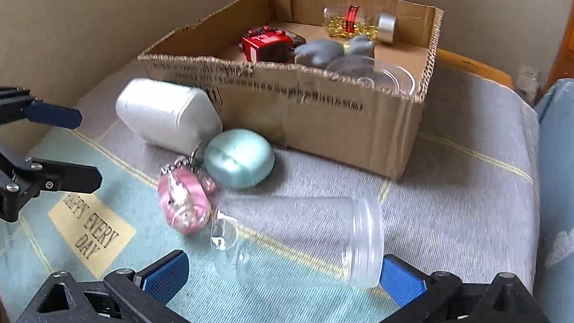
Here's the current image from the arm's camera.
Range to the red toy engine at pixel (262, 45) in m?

It's about 0.28 meters away.

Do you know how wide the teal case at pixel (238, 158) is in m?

0.05 meters, roughly.

